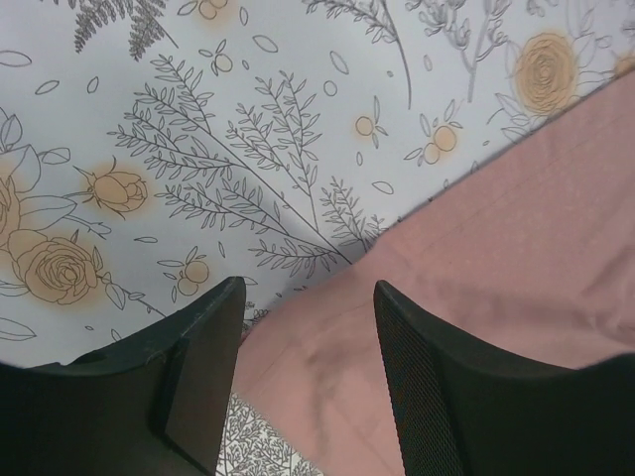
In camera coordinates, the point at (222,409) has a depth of 5 in.
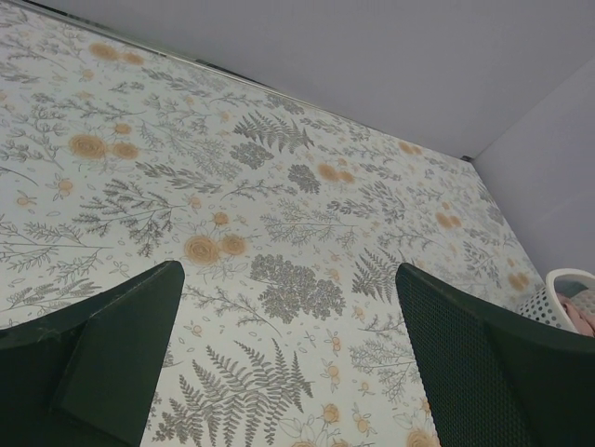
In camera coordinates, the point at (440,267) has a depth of 24 in.
